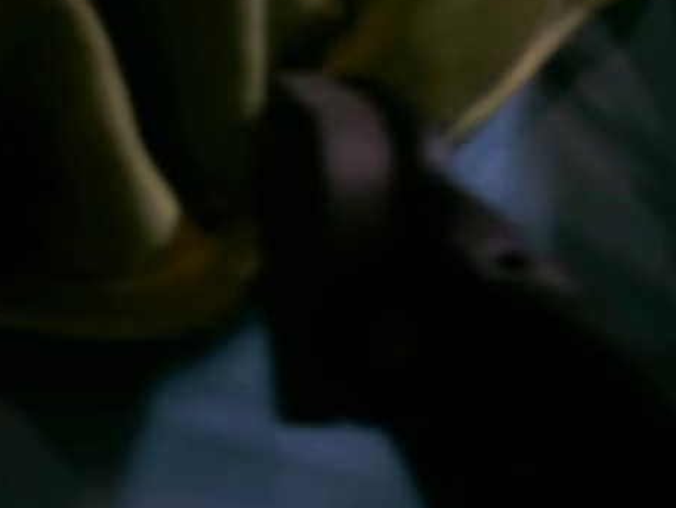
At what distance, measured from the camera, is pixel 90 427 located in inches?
4.71

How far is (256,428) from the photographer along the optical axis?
135 mm

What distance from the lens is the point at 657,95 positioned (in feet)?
0.637

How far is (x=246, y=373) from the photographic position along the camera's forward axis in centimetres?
13.6

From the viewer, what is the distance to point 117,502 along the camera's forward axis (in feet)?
0.399

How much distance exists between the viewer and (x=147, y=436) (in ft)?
0.412

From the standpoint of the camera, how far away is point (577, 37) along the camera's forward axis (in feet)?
0.611

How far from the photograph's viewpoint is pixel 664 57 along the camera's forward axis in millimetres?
198

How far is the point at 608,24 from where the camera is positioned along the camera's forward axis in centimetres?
19.1
